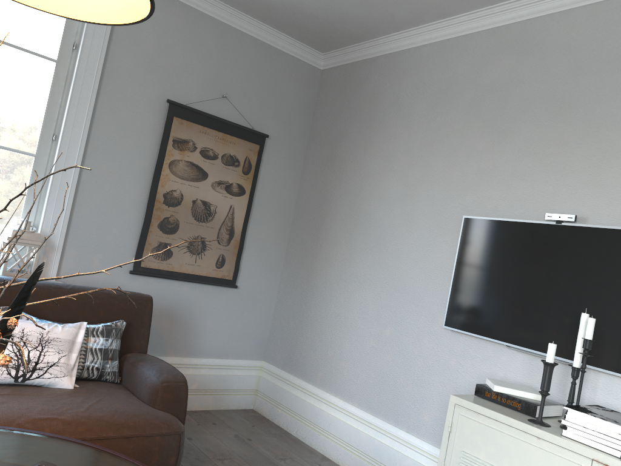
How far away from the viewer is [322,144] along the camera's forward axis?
13.2 ft

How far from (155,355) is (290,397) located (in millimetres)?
955

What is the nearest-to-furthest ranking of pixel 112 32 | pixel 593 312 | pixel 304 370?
pixel 593 312 → pixel 112 32 → pixel 304 370

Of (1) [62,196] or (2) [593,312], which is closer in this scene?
(2) [593,312]

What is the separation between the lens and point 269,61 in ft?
12.9

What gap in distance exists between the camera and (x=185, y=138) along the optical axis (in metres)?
3.52

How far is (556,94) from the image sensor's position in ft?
8.68

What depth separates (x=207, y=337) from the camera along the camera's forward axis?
12.4 feet

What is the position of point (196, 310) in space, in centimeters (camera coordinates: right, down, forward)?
(-79, 56, 372)

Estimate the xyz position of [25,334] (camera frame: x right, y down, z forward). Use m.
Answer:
(-1.19, 0.43, 2.24)

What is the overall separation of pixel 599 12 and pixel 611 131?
61 centimetres

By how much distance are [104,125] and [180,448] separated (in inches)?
76.8

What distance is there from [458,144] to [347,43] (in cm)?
128

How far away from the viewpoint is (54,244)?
311cm

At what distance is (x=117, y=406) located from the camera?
2.22m

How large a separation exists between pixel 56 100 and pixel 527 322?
9.23 feet

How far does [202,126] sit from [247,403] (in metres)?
2.03

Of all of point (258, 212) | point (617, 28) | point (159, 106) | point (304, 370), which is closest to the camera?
point (617, 28)

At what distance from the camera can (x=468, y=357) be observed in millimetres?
2751

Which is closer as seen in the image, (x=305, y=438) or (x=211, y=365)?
(x=305, y=438)

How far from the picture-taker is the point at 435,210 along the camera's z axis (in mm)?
3091

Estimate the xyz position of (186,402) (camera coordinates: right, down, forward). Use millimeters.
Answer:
(-566, 789, 2454)

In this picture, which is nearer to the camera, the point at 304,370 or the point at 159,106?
the point at 159,106
